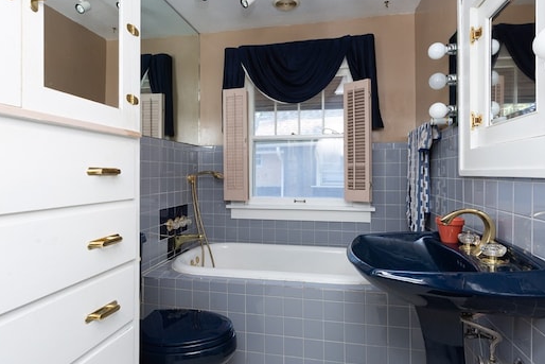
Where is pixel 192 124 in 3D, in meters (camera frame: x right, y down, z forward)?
(-0.76, -0.54, 3.11)

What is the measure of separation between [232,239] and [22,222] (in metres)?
2.47

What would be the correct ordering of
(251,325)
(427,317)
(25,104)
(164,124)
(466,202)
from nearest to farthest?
(25,104), (427,317), (466,202), (251,325), (164,124)

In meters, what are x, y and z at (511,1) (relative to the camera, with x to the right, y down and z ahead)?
(0.89, -0.68, 1.29)

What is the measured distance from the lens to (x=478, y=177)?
5.09 feet

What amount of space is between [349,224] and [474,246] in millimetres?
1605

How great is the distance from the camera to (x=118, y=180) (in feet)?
3.44

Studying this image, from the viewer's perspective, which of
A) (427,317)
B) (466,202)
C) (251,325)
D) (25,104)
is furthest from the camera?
(251,325)

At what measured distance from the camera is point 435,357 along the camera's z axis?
1332 mm

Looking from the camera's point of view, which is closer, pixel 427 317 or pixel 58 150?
pixel 58 150

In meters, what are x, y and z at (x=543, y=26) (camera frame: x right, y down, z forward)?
(0.82, -0.48, 1.05)

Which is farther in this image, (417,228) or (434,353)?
(417,228)

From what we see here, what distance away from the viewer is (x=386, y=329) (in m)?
1.93

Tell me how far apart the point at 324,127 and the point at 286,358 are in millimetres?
1894

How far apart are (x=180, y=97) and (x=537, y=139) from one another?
262cm

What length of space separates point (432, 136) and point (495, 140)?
2.34ft

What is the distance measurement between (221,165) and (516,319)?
2.45 m

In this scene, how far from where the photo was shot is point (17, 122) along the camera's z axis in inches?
27.4

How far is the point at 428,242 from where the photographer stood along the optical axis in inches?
61.6

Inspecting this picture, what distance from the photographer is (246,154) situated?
9.83 feet

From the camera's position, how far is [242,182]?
9.87ft

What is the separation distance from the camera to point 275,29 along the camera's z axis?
3.03 meters

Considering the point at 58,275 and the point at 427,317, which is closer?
the point at 58,275
